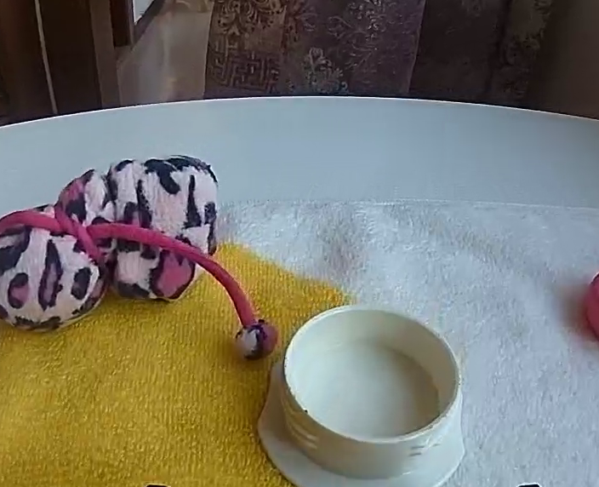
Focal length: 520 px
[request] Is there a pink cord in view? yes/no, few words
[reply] Yes, there is.
[request] Estimate the distance between the camera and the white table at (334, 135).
[reply] Depth: 309 mm.
[request] Is the gap between the camera and the white round lid at (367, 405) smaller than 200 mm? Write 1 for yes and 0 for no.
[reply] 1
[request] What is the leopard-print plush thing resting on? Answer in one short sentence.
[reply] It is resting on the yellow part of the towel-like cloth.
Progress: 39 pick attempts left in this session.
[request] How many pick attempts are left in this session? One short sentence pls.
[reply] There are 39 pick attempts left in this session.
[request] I'm checking: the spot at pixel (207, 320) further than 300 mm from the camera? Write 1 for yes and 0 for no.
[reply] 0
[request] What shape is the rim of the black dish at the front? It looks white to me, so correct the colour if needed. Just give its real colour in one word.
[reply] White
